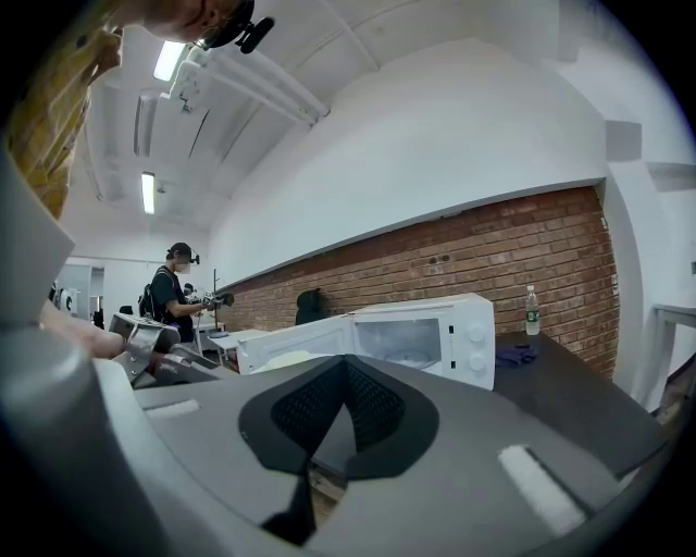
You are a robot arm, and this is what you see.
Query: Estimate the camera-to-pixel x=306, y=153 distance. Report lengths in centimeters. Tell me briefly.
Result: Close to 134 cm.
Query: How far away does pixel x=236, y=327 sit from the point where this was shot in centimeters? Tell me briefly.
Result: Somewhere near 250 cm.
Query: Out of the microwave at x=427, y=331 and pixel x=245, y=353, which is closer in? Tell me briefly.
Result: Closer: pixel x=245, y=353
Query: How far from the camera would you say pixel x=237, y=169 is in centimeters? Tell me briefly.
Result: The depth is 205 cm.
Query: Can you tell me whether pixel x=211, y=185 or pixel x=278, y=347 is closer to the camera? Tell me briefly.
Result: That would be pixel x=278, y=347.
